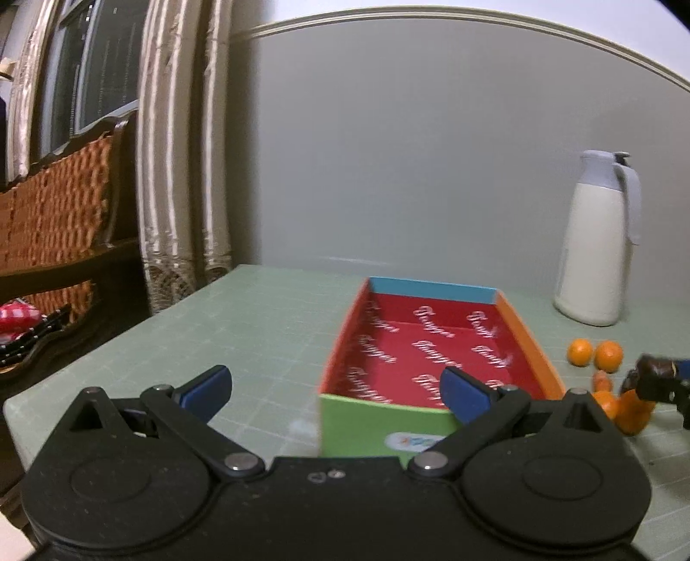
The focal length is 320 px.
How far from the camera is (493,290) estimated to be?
1.179 feet

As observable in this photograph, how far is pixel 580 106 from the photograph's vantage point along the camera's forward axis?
40.1 cm

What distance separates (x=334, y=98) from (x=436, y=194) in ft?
0.896

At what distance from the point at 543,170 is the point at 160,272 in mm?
772

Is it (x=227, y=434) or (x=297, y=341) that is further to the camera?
(x=297, y=341)

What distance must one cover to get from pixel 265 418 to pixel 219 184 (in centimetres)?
50.7

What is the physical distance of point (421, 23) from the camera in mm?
441

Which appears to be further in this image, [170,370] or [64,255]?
[64,255]

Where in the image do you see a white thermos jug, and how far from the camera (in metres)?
(598, 241), 0.348 metres

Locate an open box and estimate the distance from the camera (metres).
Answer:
[376, 425], 0.175 metres

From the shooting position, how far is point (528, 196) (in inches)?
19.55

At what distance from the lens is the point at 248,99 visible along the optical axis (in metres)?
0.588

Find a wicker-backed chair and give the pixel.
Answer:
(56, 208)

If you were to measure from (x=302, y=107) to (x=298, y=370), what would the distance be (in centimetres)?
51.9

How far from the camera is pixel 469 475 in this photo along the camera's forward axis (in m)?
0.053

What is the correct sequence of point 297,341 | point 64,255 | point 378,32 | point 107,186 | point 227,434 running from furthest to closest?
point 64,255, point 107,186, point 378,32, point 297,341, point 227,434

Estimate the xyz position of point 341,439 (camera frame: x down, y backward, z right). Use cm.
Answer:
(9.0, -18.5, 0.1)

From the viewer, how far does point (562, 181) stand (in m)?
0.464

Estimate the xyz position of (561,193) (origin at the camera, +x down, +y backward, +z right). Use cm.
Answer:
(-18.6, -47.3, 41.1)

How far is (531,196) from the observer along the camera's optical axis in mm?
495
